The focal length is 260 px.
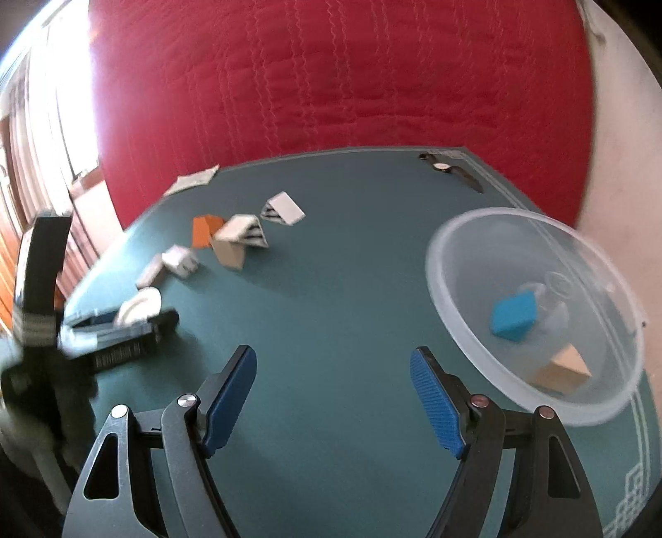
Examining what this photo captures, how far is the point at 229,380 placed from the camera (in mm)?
82

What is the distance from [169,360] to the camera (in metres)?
0.173

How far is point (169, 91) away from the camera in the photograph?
44.7 cm

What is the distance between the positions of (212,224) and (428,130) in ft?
1.699

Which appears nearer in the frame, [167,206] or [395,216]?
[395,216]

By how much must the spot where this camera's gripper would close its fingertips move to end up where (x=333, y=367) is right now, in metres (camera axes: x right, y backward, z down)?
(0.000, -0.030, 0.020)

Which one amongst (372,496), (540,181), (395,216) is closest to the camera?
(372,496)

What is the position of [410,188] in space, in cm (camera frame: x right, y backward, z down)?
(11.4, -34.6, -13.6)

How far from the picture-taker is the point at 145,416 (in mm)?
60

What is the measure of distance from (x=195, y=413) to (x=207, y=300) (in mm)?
175

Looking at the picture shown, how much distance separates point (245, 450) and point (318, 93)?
2.093 feet

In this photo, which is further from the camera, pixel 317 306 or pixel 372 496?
pixel 317 306

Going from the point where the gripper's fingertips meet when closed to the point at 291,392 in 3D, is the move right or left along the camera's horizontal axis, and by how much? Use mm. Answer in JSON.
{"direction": "left", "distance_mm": 27}

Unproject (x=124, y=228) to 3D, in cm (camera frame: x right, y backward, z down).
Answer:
(-82.5, -75.1, -20.9)

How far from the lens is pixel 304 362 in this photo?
0.164 meters

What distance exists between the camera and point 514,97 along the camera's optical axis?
383mm

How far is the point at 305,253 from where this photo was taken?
25.5cm

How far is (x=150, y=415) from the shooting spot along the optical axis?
0.203 feet

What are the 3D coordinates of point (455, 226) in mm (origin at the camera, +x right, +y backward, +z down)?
(108, -203, -48)

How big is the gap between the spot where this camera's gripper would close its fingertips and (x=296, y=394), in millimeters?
46

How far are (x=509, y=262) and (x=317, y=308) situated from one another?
18.7cm

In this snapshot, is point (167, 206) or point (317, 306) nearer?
point (317, 306)

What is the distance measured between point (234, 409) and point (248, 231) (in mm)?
190

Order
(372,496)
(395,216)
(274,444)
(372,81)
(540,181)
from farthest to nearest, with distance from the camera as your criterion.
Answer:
(540,181)
(372,81)
(395,216)
(274,444)
(372,496)

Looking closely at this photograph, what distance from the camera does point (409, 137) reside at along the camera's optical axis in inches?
20.36

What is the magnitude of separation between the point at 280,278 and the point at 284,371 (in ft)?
0.309

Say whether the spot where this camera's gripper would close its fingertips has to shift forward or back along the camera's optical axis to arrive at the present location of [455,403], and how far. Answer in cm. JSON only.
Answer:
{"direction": "back", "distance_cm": 6.0}
